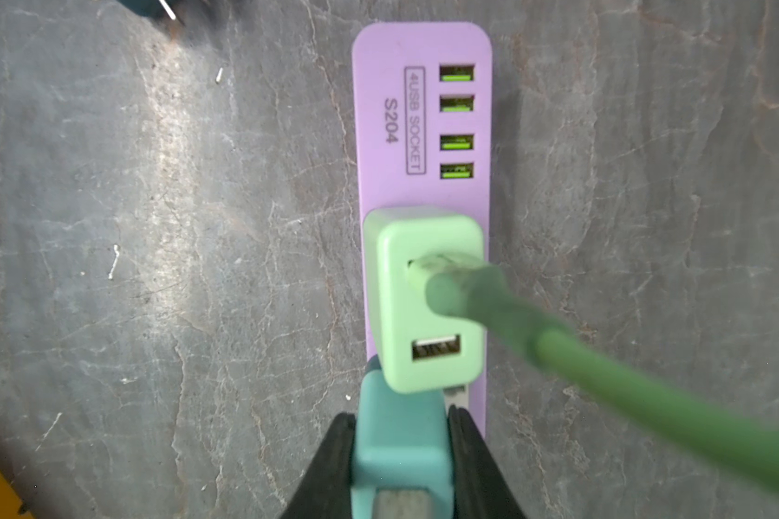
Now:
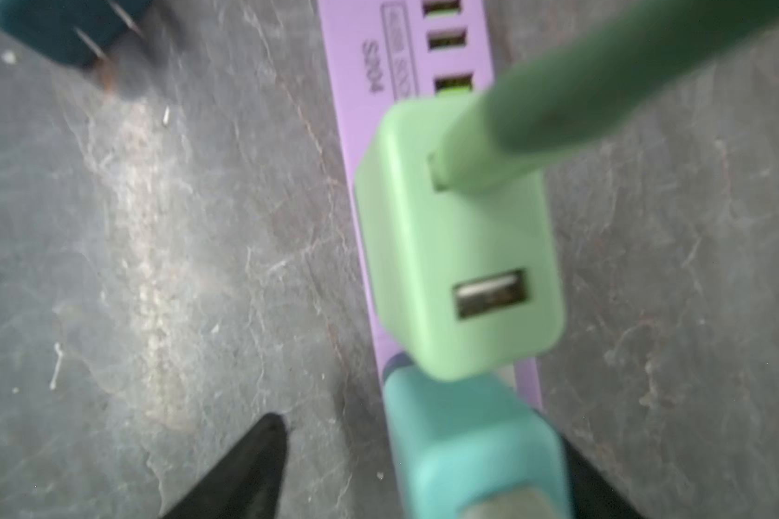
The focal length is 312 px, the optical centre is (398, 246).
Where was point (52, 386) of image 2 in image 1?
[110, 276]
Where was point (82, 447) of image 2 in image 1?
[129, 326]
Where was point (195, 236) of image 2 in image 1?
[231, 184]
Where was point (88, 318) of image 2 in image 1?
[141, 231]
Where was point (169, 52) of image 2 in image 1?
[228, 17]
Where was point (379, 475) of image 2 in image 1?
[347, 397]
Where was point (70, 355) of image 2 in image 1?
[125, 256]
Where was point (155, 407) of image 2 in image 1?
[185, 310]
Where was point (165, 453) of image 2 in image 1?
[189, 344]
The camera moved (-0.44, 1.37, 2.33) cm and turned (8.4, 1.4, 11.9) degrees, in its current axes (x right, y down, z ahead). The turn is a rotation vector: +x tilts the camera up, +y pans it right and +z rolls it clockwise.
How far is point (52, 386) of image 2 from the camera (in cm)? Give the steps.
In image 1: (110, 276)
Lens distortion: small, but non-square pixels can throw off triangulation
Estimated depth ≈ 11.0 cm
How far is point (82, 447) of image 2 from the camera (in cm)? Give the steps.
In image 1: (129, 326)
Lens distortion: small, but non-square pixels can throw off triangulation
Estimated depth ≈ 11.1 cm
